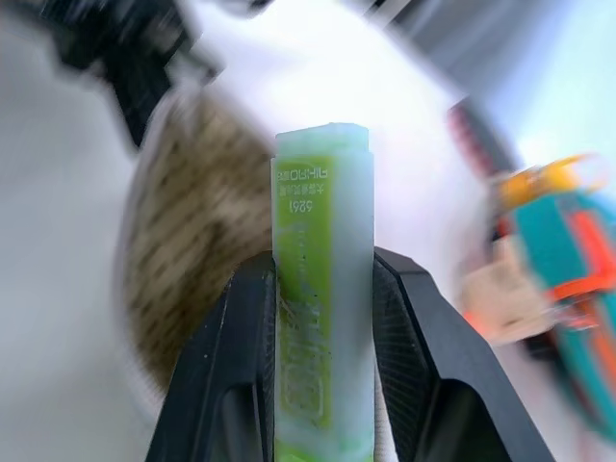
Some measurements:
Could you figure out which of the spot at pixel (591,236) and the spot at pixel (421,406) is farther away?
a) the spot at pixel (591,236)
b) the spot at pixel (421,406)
a) the spot at pixel (591,236)
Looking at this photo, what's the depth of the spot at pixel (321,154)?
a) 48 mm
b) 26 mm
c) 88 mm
c) 88 mm
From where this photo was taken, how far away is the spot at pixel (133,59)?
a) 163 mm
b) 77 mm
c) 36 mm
a) 163 mm
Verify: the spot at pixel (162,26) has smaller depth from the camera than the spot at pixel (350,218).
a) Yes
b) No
b) No
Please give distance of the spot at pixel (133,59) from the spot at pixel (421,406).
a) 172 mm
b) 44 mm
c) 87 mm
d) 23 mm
a) 172 mm
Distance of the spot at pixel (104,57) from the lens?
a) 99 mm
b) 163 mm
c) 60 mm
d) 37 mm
b) 163 mm
